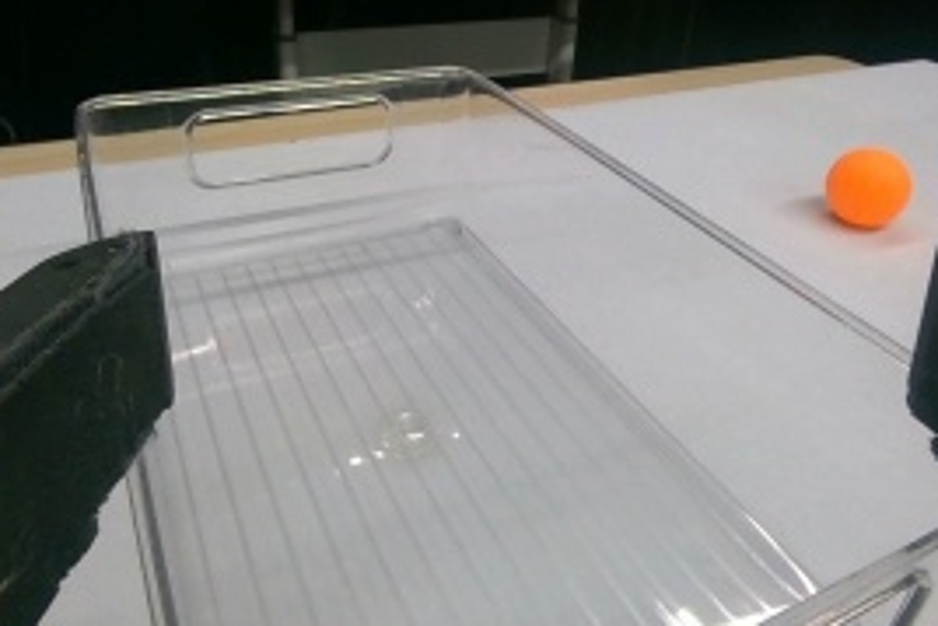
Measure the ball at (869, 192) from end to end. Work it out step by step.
Real size ≈ 4.3 cm
Opposite edges: (869, 148), (869, 232)
Size in the image = 232 − 148 = 84 px
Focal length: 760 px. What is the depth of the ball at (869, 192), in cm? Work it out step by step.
Distance = focal length × real size / size in the image = 760 × 4.3 / 84 = 38.9 cm
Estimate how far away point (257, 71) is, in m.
1.699
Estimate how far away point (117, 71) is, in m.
1.427
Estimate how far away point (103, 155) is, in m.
0.277
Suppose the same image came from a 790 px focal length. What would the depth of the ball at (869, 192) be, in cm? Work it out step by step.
Distance = focal length × real size / size in the image = 790 × 4.3 / 84 = 40.4 cm
